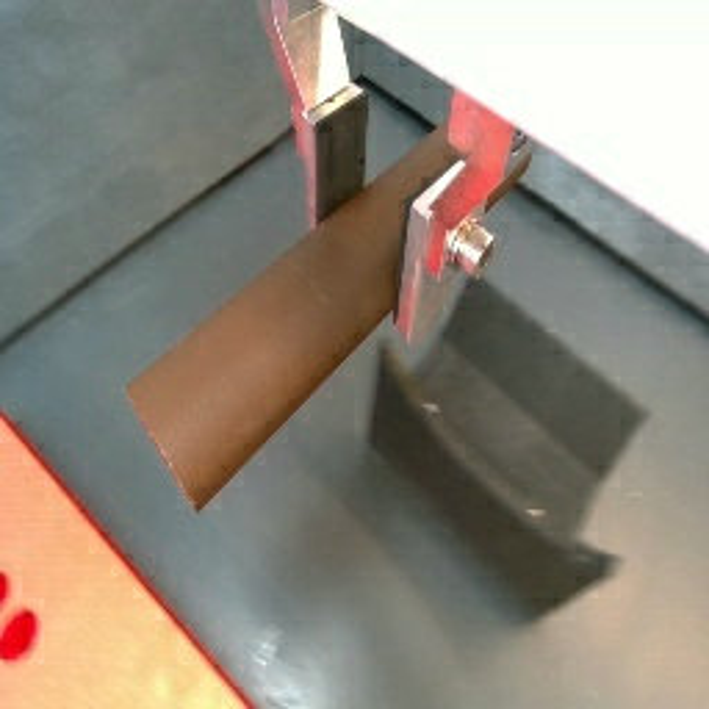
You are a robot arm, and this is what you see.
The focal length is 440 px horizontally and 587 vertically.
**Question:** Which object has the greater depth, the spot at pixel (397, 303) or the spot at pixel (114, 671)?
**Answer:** spot at pixel (114, 671)

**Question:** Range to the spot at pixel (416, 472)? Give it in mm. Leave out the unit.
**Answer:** 244

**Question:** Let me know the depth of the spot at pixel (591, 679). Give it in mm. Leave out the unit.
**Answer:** 217

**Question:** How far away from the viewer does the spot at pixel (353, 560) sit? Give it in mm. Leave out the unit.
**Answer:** 239

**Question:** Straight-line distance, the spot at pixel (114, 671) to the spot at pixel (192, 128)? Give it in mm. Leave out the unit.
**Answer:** 293

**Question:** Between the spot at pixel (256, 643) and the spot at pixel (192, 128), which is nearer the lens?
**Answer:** spot at pixel (256, 643)

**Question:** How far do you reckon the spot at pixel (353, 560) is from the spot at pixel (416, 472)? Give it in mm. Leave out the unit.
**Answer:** 51

